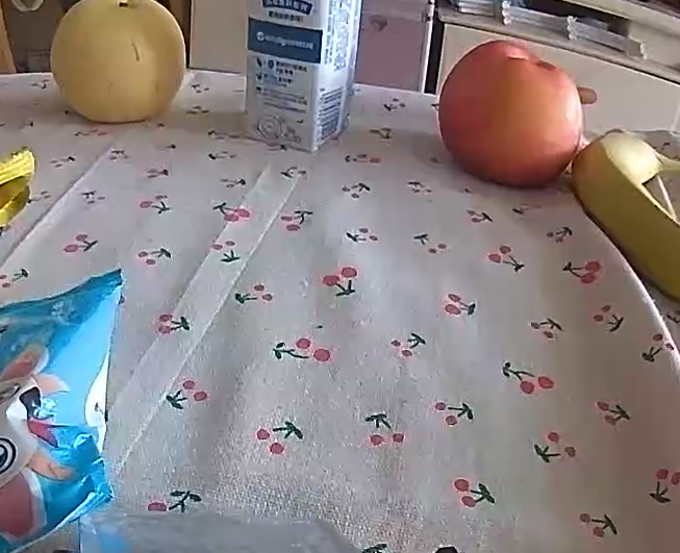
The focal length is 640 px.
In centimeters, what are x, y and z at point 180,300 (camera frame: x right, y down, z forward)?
(-5.7, 0.8, 22.7)

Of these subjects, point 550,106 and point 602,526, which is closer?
point 602,526

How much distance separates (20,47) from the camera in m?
1.484

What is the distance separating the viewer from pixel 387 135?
0.365 metres

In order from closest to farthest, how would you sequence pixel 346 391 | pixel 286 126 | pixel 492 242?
pixel 346 391
pixel 492 242
pixel 286 126

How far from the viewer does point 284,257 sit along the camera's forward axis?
25.4 centimetres

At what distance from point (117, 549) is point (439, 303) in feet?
0.516

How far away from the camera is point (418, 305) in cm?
23.7

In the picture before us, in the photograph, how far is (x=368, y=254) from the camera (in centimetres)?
26.1

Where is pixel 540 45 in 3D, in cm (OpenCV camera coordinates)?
(43.0, -50.2, 126.2)

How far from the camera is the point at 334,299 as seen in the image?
23.6 centimetres

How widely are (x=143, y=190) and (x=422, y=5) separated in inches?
44.33

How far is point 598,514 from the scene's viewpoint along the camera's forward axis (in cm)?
16.8

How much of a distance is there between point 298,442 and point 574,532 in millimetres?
85

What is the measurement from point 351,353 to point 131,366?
7.3 cm

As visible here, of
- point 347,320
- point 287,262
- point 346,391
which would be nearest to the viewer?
point 346,391

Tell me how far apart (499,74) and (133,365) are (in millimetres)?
225

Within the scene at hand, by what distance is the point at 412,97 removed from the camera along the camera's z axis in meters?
0.400

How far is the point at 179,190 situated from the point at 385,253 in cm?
10.3

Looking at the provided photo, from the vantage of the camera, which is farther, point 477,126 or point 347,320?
point 477,126

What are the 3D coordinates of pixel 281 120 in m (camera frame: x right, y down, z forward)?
(-0.029, -0.083, 0.334)

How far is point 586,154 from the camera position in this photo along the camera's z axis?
1.029 ft

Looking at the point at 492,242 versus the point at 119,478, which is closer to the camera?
the point at 119,478
